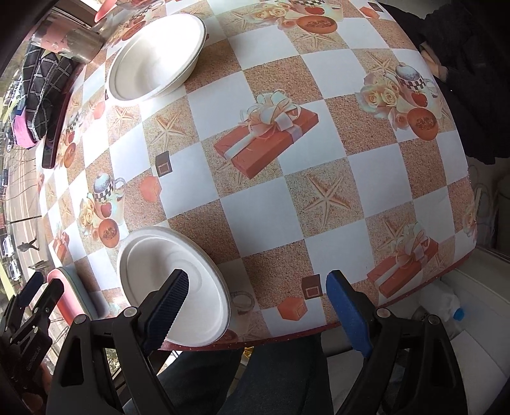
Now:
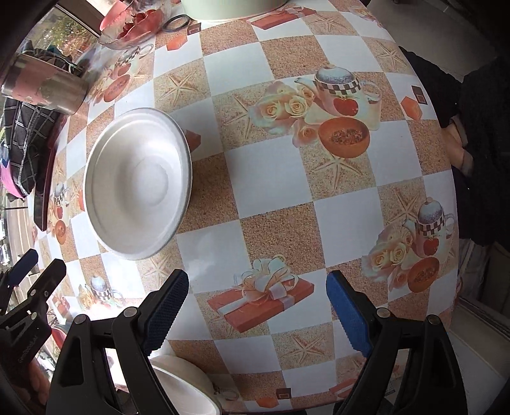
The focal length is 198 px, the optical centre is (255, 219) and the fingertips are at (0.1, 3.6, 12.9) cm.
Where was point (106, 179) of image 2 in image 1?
[129, 71]
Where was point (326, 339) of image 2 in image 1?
[348, 183]
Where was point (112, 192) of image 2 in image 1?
[133, 78]
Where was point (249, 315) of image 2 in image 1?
[258, 153]
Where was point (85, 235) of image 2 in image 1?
[97, 139]
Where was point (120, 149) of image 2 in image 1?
[143, 50]
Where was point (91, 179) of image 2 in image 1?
[115, 73]
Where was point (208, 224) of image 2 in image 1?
[216, 79]
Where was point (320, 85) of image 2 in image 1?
[293, 2]
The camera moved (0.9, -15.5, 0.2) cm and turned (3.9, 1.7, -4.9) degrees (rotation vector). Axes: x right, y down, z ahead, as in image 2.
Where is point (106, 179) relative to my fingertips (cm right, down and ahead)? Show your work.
Match in image 1: (129, 71)
Lens distortion: too large to triangulate
Estimated depth ≈ 16.6 cm
Right of the camera ≈ -16.1 cm
Down from the camera ≈ -4.2 cm
From the fingertips = (right, down, depth) − fingertips = (-16.1, -4.2, 16.6) − (0.1, 3.6, 12.9) = (-16.2, -7.8, 3.7) cm
Is that point where the fingertips would close? no
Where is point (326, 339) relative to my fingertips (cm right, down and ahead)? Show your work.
Match in image 1: (348, 183)
Lens distortion: too large to triangulate
Estimated depth ≈ 18.8 cm
Right of the camera ≈ 8.2 cm
Down from the camera ≈ 14.0 cm
From the fingertips = (right, down, depth) − fingertips = (8.2, 14.0, 18.8) − (0.1, 3.6, 12.9) = (8.1, 10.4, 5.9) cm
Is that point where the fingertips would close? no
